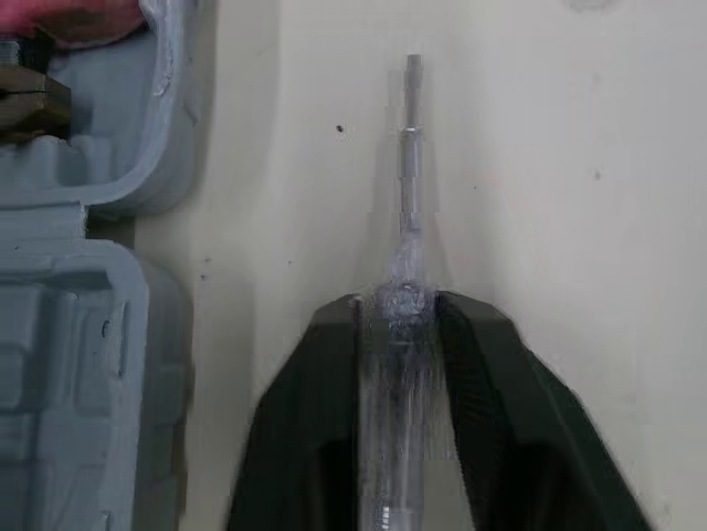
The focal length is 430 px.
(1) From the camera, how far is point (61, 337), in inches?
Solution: 4.1in.
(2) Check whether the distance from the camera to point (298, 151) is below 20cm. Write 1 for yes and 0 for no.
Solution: 1
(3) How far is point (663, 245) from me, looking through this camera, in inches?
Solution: 3.8in.
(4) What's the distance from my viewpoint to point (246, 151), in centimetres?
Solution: 12.0cm.
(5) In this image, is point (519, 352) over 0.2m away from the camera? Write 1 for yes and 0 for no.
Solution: 0
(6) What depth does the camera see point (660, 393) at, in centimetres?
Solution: 9.2cm.
